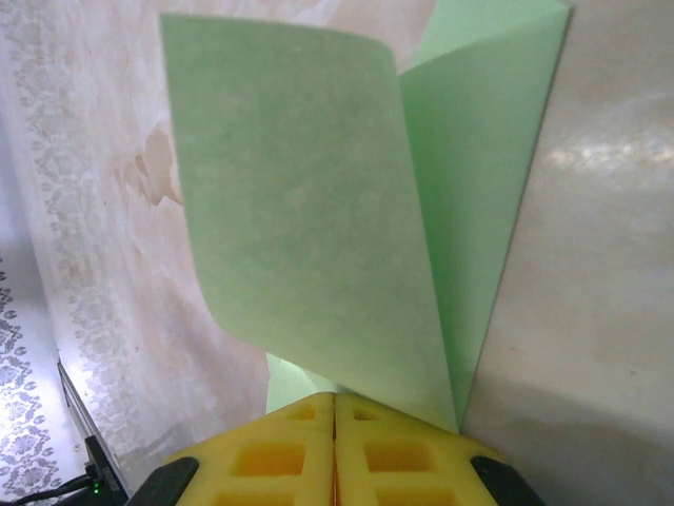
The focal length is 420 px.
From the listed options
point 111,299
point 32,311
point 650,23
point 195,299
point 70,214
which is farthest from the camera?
point 32,311

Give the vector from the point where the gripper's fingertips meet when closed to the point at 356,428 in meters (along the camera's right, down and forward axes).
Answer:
(0.003, -0.005, -0.021)

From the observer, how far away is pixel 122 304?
240 mm

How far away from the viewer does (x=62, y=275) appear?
412 millimetres

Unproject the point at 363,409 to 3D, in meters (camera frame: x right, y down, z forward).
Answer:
(0.005, 0.030, 0.081)

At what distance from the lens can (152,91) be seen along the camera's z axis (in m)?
0.141

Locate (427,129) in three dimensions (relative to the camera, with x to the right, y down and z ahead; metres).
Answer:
(0.014, -0.020, 0.064)

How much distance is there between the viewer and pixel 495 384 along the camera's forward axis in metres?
0.065

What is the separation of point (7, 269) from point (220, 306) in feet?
2.238

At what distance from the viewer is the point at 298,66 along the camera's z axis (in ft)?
0.198

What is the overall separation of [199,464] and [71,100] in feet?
0.802

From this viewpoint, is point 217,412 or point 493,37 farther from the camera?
point 217,412

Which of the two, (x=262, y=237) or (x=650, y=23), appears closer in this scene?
(x=650, y=23)

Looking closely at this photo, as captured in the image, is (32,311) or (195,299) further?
(32,311)

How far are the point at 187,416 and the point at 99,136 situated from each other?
14.2cm

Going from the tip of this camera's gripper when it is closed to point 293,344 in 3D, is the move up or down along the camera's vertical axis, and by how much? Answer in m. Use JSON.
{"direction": "up", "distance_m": 0.020}

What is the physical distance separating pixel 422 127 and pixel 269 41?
0.026 meters

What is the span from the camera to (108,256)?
24.0 centimetres

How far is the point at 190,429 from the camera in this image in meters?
0.192

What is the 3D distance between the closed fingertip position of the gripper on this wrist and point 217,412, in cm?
8.5

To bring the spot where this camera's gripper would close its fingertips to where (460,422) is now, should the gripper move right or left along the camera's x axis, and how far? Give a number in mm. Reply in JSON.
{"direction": "right", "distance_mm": 21}

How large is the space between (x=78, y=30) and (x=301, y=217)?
0.648ft

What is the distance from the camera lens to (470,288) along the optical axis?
0.064 metres

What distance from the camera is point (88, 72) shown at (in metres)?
0.192

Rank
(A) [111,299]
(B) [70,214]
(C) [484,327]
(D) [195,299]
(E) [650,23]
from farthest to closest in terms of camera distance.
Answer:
1. (B) [70,214]
2. (A) [111,299]
3. (D) [195,299]
4. (C) [484,327]
5. (E) [650,23]

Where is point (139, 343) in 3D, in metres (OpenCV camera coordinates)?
(-0.110, 0.048, 0.229)
